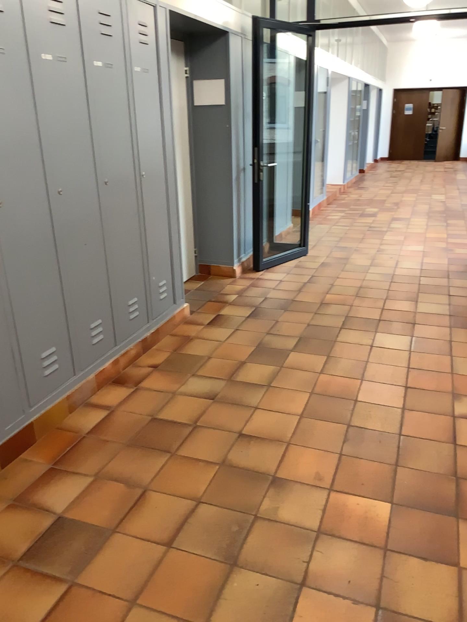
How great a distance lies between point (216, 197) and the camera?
4.93 meters

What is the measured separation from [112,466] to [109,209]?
1464mm

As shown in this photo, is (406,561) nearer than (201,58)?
Yes

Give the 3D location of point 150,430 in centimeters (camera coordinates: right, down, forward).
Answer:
(-42, 64, 263)

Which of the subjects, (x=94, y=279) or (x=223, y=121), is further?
(x=223, y=121)

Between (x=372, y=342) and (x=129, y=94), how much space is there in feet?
7.37

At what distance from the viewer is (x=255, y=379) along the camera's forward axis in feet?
10.2

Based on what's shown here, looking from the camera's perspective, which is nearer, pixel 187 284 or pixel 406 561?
pixel 406 561

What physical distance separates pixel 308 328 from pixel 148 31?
7.36 feet

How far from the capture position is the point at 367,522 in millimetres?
1992

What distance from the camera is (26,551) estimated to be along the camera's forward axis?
74.6 inches

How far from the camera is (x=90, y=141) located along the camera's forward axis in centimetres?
277

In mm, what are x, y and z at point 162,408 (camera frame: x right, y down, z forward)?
(-381, 571, 2832)

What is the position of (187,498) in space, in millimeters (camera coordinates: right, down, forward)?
(-189, 810, 2154)

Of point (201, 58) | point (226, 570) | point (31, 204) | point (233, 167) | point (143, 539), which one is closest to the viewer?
point (226, 570)

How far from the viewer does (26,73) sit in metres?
2.28

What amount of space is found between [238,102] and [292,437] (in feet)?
11.0

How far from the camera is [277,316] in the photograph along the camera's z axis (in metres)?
4.07

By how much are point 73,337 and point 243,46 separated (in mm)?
3280

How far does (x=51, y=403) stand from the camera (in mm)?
2734

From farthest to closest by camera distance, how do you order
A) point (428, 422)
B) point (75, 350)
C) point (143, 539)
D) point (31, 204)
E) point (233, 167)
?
1. point (233, 167)
2. point (75, 350)
3. point (428, 422)
4. point (31, 204)
5. point (143, 539)

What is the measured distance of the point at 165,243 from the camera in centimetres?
368

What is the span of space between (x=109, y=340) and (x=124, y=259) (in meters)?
0.51
